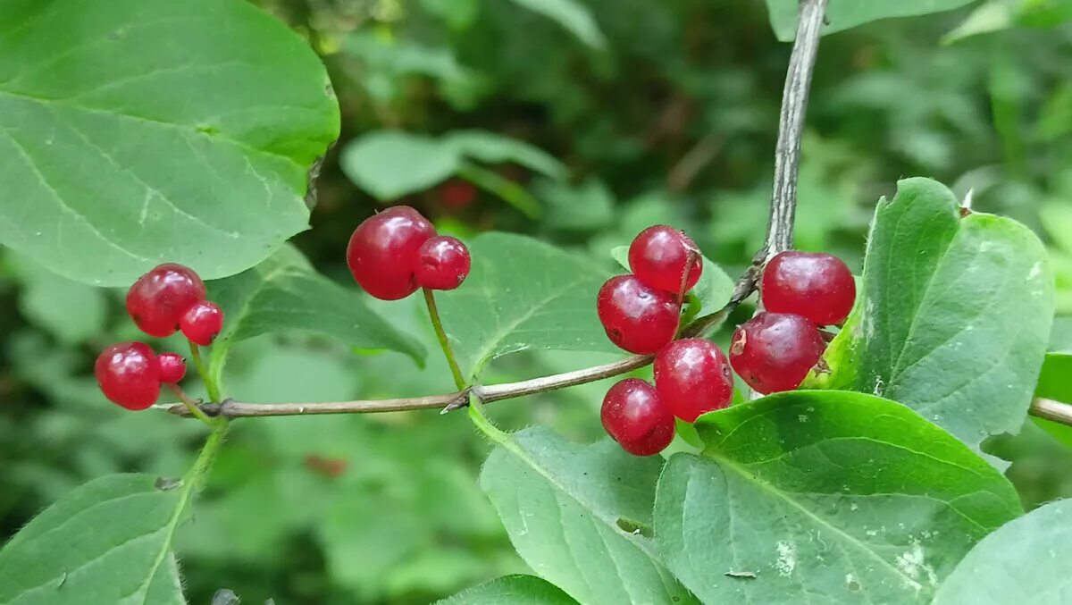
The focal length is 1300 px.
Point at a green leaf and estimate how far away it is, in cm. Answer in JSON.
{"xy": [949, 314], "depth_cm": 10.9}
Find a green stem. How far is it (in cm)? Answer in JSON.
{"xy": [444, 339], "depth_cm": 12.5}
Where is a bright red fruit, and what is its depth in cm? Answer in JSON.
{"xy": [775, 351], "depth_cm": 10.7}
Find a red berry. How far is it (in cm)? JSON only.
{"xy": [388, 252], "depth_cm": 12.1}
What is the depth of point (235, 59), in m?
0.135
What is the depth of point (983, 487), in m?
0.101
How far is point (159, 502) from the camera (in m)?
0.127
